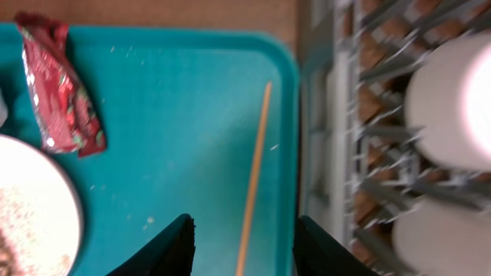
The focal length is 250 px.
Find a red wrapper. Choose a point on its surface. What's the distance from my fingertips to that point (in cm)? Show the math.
Where the fingertips would meet: at (242, 228), depth ≈ 9.5 cm
Red wrapper: at (72, 133), depth ≈ 22.7 cm
Forward = object depth - fingertip depth = 22.7 - 9.5 = 13.2 cm
Right of the fingertips ≈ -15.7 cm
Down from the fingertips ≈ -3.8 cm
Distance = √(forward² + right² + down²) = √(13.2² + (-15.7)² + (-3.8)²) = 20.9 cm
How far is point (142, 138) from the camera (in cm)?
26.2
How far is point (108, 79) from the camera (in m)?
0.259
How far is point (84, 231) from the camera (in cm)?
26.6
